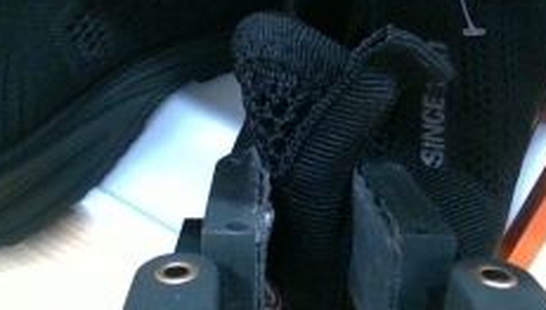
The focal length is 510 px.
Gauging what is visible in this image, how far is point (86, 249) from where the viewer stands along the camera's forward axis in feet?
0.648

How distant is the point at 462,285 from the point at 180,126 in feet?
0.568

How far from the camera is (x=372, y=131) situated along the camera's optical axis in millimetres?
102

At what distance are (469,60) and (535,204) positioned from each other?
0.196 ft

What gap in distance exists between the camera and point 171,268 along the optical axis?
0.239 feet

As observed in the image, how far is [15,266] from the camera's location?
7.58 inches

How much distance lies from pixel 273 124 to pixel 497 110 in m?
0.060

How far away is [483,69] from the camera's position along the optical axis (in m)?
0.127

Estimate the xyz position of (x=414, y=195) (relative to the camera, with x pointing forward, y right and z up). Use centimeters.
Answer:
(8.9, 2.4, -0.7)

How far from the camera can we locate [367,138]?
10.2 centimetres

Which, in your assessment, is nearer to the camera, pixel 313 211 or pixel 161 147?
pixel 313 211

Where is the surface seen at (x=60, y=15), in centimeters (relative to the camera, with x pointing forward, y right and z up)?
(16.1, -6.7, 4.4)

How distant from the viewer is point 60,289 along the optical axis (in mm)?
187

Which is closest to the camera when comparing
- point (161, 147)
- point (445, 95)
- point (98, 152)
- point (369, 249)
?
point (369, 249)

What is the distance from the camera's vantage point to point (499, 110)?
12.8cm

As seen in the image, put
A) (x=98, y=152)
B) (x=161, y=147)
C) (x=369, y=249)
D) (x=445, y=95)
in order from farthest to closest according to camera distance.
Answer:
(x=161, y=147), (x=98, y=152), (x=445, y=95), (x=369, y=249)

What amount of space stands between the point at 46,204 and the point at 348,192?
4.99 inches

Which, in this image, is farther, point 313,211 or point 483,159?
point 483,159

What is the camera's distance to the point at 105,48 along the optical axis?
17.8 cm

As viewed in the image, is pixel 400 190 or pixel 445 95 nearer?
pixel 400 190

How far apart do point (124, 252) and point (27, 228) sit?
0.120 ft

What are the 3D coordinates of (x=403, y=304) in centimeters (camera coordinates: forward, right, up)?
(7.8, 2.0, -2.3)

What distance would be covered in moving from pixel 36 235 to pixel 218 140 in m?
0.084
